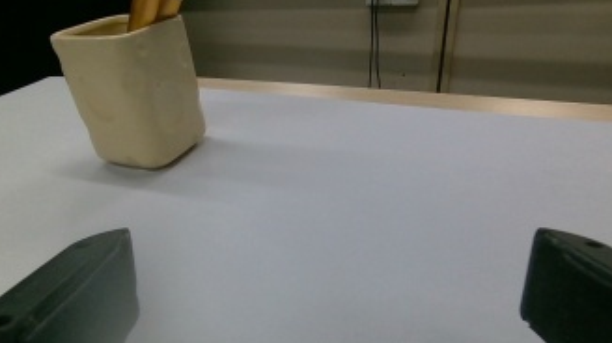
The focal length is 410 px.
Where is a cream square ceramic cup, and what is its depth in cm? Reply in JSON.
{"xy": [125, 69], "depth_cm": 28.8}
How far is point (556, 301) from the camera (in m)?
0.079
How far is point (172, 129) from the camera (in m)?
0.332
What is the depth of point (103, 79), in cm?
29.6
